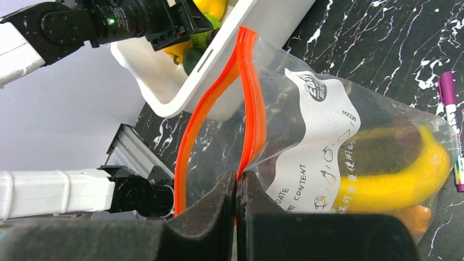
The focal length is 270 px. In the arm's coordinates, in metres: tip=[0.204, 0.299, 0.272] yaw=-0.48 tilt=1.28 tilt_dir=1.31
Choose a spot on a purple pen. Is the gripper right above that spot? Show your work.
Purple pen: pixel (446, 83)
Where the gripper would land: (357, 207)
Error right in the picture ≈ 0.124 m
Error up in the picture ≈ 0.134 m
Picture right, in the arm's axes = (cos(yaw), sin(yaw)) = (cos(-0.48), sin(-0.48)) = (0.887, -0.462)
Picture up, in the arm's axes = (-sin(yaw), cos(yaw)) = (0.462, 0.887)
Move = error right * picture right + error up * picture up = 0.124 * (0.887, -0.462) + 0.134 * (0.462, 0.887) = (0.172, 0.062) m
Target = tip + move = (0.204, 0.299) + (0.172, 0.062) = (0.376, 0.361) m
Distance to move = sqrt(0.172^2 + 0.062^2) = 0.183 m
Lined up (within 0.02 m)? 0.183 >= 0.02, so no
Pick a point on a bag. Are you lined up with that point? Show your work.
Bag: pixel (343, 129)
Where the gripper would land: (357, 207)
Error right in the picture ≈ 0.041 m (measured parallel to the ground, though from here the point appears left of the landing spot)
Error up in the picture ≈ 0.043 m
Picture right, in the arm's axes = (cos(yaw), sin(yaw)) = (cos(-0.48), sin(-0.48)) = (0.887, -0.462)
Picture up, in the arm's axes = (-sin(yaw), cos(yaw)) = (0.462, 0.887)
Move = error right * picture right + error up * picture up = 0.041 * (0.887, -0.462) + 0.043 * (0.462, 0.887) = (0.056, 0.019) m
Target = tip + move = (0.204, 0.299) + (0.056, 0.019) = (0.260, 0.318) m
Distance to move = sqrt(0.056^2 + 0.019^2) = 0.059 m
Lined up (within 0.02 m)? 0.059 >= 0.02, so no
